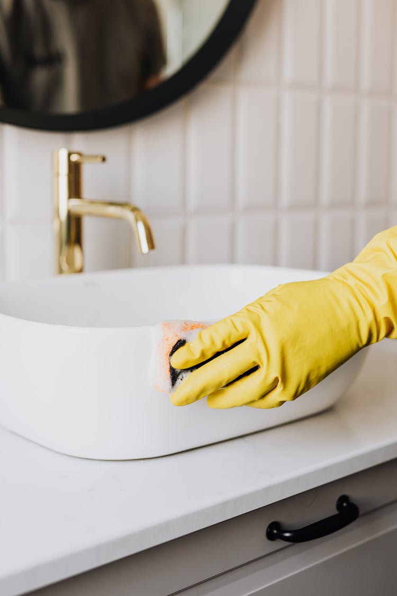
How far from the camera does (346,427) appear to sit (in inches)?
23.7

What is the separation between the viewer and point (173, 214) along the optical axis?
107 cm

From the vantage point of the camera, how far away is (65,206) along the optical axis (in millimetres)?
861

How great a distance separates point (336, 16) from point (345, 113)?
176 millimetres

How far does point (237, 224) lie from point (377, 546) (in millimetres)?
650

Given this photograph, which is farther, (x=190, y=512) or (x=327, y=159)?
(x=327, y=159)

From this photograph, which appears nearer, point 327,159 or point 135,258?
point 135,258

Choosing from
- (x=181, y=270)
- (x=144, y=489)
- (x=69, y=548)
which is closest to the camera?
(x=69, y=548)

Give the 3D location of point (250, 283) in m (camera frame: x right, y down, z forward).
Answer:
(0.07, -0.02, 0.89)

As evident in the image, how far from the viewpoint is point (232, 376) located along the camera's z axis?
47 centimetres

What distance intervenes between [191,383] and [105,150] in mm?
612

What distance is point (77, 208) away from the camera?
0.86m

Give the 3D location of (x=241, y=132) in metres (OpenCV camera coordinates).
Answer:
(0.07, -0.29, 1.12)

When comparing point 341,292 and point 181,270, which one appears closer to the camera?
point 341,292

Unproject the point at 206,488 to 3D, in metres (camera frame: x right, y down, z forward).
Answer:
(0.01, 0.14, 0.48)

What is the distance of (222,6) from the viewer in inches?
40.4

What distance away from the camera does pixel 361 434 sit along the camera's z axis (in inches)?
23.0

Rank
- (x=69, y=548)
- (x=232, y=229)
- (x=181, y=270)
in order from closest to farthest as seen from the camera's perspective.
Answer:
(x=69, y=548) → (x=181, y=270) → (x=232, y=229)

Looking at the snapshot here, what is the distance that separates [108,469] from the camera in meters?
0.51

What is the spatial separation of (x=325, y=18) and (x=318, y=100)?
15 cm

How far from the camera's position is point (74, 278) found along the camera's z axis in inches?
31.6

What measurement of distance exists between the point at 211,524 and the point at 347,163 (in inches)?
37.9

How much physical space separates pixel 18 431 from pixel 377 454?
0.31 meters
